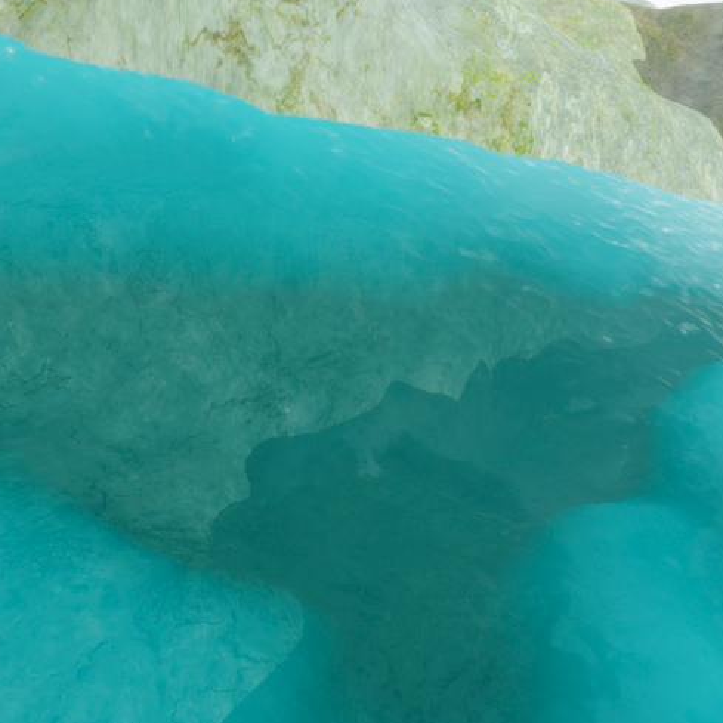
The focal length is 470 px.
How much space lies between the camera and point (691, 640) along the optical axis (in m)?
9.36

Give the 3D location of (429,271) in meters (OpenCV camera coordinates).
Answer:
(3.06, -4.02, 20.53)

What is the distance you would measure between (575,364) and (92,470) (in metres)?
21.6

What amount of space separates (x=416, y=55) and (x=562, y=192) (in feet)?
34.8

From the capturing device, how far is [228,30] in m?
17.6

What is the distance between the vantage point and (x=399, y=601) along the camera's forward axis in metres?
12.9

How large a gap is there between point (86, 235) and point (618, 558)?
1801 centimetres

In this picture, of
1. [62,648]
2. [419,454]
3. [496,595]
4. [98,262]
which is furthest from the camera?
[419,454]

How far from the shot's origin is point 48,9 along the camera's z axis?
53.8 ft

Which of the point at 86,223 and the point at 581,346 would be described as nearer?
the point at 86,223

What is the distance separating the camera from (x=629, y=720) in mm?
9152

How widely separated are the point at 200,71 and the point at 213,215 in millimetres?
6059

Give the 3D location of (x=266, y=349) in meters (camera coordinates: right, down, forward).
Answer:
(-3.45, -0.49, 17.98)

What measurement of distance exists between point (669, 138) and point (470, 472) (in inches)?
950

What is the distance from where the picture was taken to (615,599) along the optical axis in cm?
1084

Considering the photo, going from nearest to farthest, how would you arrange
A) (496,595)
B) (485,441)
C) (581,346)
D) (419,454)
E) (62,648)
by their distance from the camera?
1. (62,648)
2. (496,595)
3. (419,454)
4. (485,441)
5. (581,346)

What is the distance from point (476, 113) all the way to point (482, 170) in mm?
2988

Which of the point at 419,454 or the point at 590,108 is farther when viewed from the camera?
the point at 590,108

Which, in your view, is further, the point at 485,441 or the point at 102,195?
the point at 485,441

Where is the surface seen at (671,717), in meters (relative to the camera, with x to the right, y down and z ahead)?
(5.76, 6.56, 8.71)

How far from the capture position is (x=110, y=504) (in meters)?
12.2

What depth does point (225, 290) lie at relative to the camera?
1717cm

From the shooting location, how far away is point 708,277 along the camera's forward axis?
2721cm
